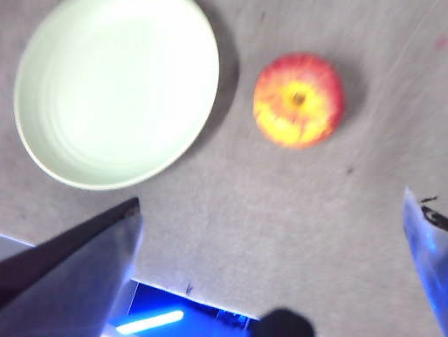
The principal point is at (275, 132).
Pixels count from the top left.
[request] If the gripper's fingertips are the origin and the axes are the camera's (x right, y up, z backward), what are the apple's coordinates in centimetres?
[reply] (1.7, 5.3, -14.9)
